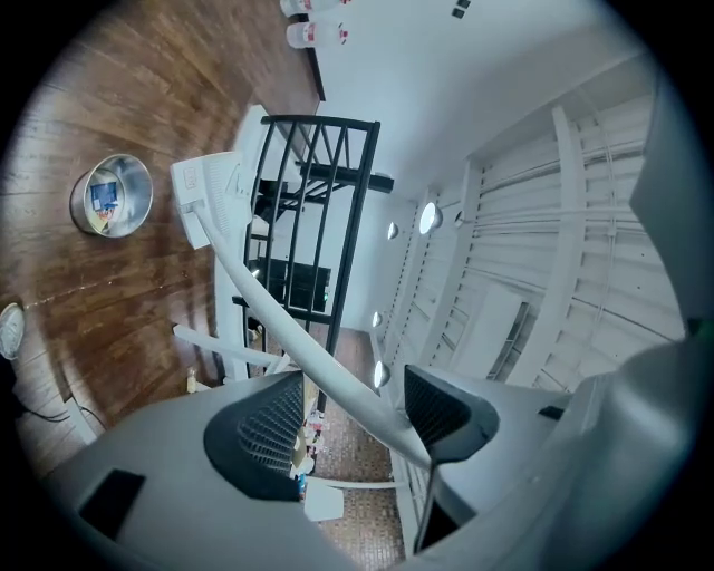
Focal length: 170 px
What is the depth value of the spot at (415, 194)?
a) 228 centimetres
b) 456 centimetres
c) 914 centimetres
b
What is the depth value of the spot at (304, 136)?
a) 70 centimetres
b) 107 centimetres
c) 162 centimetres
b
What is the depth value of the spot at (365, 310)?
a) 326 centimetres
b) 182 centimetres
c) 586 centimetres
c
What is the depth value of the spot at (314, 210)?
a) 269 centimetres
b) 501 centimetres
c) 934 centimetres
b
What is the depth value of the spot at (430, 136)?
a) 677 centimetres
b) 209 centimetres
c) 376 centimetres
b
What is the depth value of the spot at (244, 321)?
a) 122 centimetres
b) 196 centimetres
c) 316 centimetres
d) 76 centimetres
a
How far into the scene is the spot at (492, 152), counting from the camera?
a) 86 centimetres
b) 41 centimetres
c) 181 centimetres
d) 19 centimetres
c
